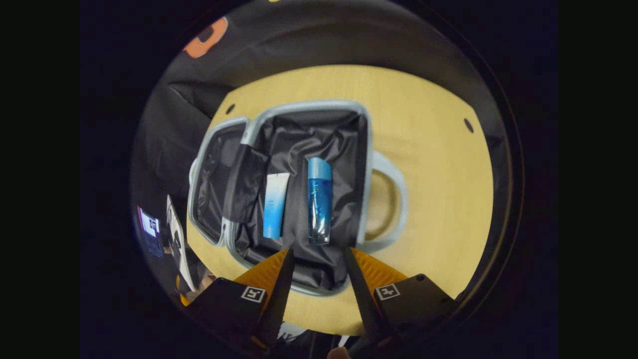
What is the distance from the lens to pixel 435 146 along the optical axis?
293 millimetres

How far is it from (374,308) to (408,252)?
10.63 inches

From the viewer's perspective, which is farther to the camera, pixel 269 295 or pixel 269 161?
pixel 269 161

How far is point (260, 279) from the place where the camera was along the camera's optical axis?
0.305ft

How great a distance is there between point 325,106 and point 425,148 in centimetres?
24.4

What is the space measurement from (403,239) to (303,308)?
297 millimetres

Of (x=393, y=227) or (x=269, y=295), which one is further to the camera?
(x=393, y=227)

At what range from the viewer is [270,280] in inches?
3.68

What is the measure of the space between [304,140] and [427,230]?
1.086 feet

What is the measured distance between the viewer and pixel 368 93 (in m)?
0.35

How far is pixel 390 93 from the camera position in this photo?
0.34 m

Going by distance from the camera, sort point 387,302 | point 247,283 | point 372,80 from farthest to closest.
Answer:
point 372,80, point 247,283, point 387,302

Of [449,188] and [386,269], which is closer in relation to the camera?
[386,269]

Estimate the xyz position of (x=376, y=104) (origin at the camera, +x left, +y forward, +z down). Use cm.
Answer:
(-15.4, 34.0, -25.8)

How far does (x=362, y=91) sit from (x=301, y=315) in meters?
0.69

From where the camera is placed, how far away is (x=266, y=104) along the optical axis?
434 mm

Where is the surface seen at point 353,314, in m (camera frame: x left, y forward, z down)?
(-0.086, 0.268, 0.313)

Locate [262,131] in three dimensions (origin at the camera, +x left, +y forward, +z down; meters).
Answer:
(0.115, 0.318, -0.154)

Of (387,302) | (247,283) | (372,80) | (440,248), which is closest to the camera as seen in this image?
(387,302)

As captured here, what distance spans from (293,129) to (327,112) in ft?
0.29

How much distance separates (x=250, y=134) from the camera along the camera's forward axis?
0.980ft

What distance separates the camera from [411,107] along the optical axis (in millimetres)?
318

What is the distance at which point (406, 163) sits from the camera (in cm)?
30.5
